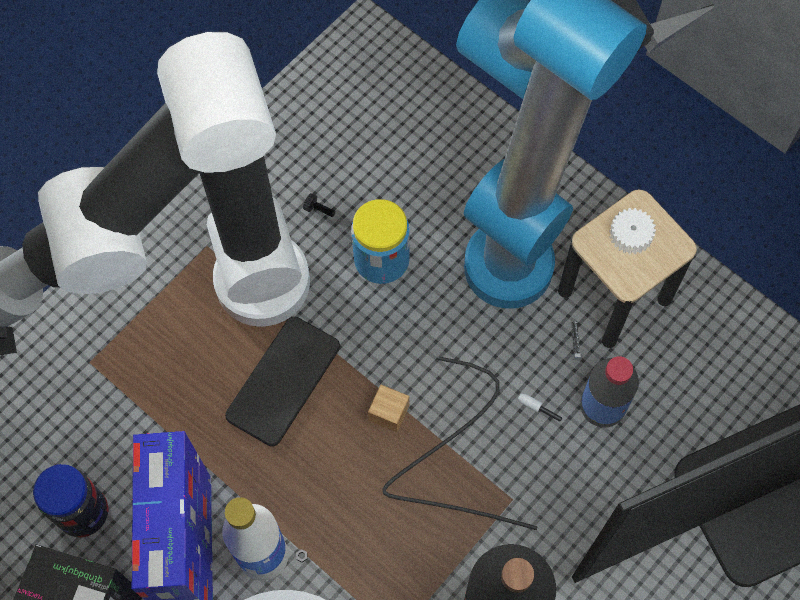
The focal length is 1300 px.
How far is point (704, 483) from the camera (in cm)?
117.8
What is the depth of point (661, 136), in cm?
279.6
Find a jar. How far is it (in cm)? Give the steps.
Position in the image: (70, 500)
Endpoints: (50, 520), (90, 480)
Size in the image = √((90 - 50)² + (520 - 480)²) = 57 px
Physical size ≈ 6.1 cm
Distance from the camera = focal length · physical size / size in the image = 1300 · 6.1 / 57 = 139.1 cm
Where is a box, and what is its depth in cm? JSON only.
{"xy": [170, 519], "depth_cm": 135.7}
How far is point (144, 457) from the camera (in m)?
1.382
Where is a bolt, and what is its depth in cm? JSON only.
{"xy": [316, 205], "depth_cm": 169.9}
